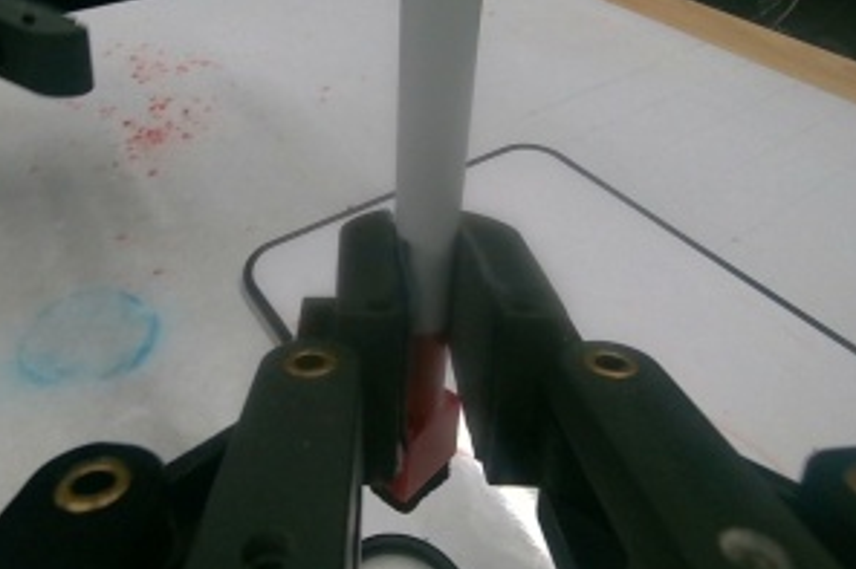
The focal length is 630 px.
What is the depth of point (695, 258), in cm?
24.5
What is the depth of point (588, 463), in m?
0.063
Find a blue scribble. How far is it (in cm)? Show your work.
Pixel: (93, 333)
Opposite edges: (24, 336), (157, 336)
Size in the image = 157 − 24 = 133 px
Physical size ≈ 4.8 cm
Distance from the camera = focal length × physical size / size in the image = 630 × 4.8 / 133 = 22.7 cm
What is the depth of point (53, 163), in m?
0.301
